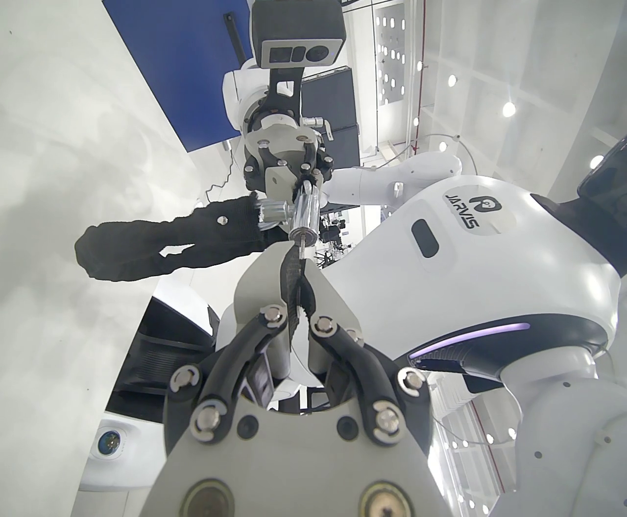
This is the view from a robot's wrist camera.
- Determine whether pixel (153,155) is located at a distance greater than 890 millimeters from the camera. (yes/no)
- no
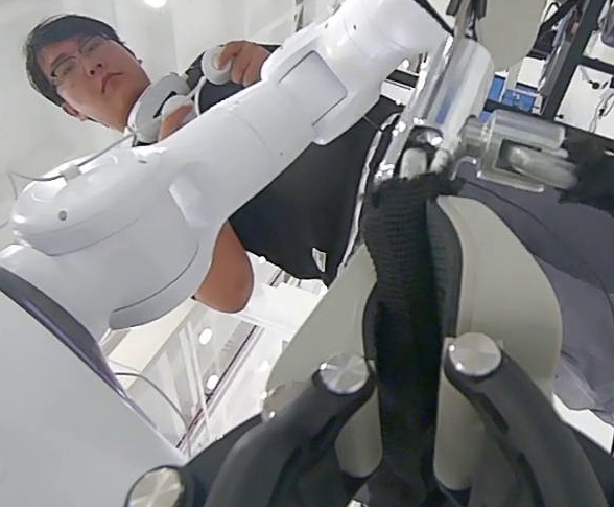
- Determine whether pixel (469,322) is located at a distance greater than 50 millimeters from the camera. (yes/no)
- yes
